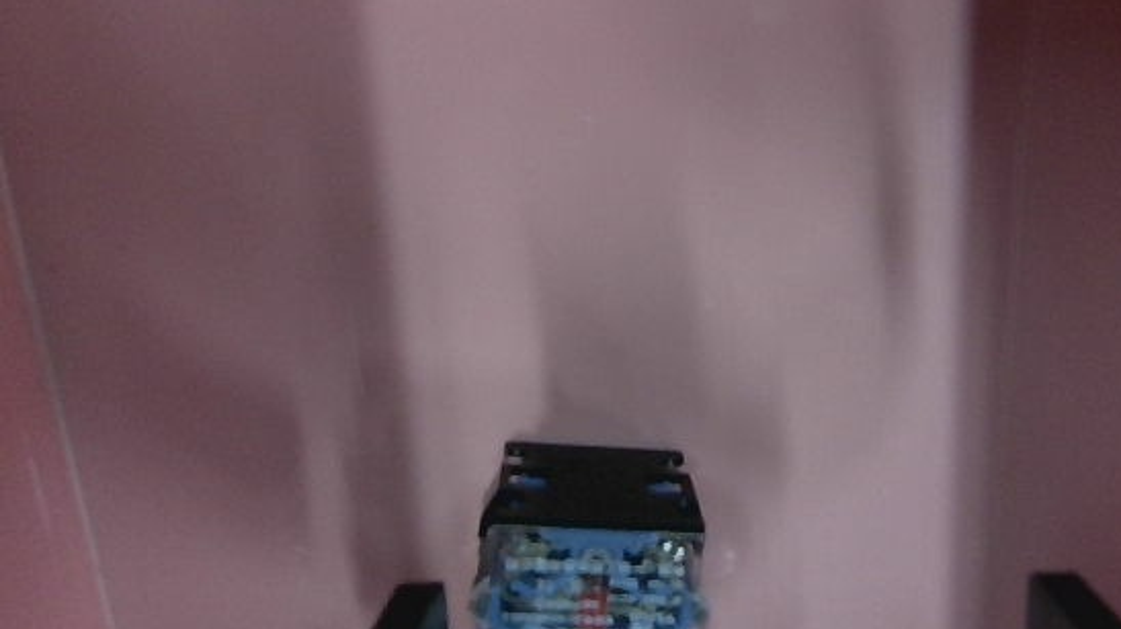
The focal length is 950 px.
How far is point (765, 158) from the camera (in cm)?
15.8
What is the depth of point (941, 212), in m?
0.163
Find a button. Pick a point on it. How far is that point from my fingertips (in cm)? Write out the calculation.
Where the fingertips would meet: at (730, 599), depth ≈ 16.0 cm
Button: at (595, 603), depth ≈ 14.4 cm
Ahead = object depth − fingertip depth = 14.4 − 16.0 = -1.6 cm
Right of the fingertips ≈ -2.2 cm
Down from the fingertips ≈ -0.5 cm
Distance = √(ahead² + right² + down²) = √((-1.6)² + (-2.2)² + (-0.5)²) = 2.8 cm
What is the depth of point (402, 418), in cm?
16.3
